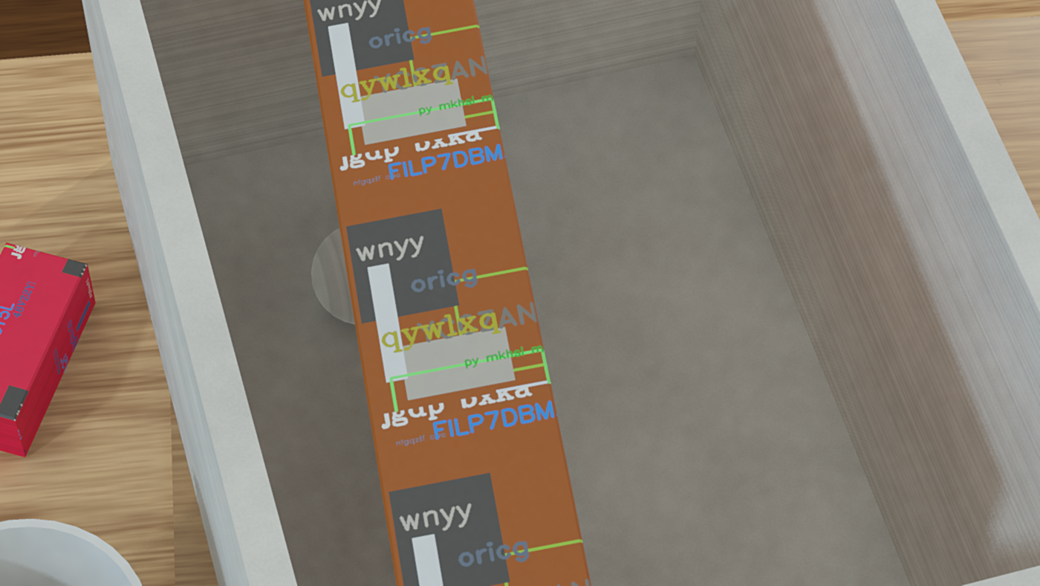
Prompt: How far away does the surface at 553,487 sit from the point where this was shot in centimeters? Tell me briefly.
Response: Maybe 73.9cm.

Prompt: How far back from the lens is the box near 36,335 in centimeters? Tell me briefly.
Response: Looks like 99.5cm.

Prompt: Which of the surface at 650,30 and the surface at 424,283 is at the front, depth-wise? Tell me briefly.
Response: The surface at 424,283, by the look of it.

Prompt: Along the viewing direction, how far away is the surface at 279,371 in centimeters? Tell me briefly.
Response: Roughly 101.9cm from the viewpoint.

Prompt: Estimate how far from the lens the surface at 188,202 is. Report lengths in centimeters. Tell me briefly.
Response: It's 79.8cm away.

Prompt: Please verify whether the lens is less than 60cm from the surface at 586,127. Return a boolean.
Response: False

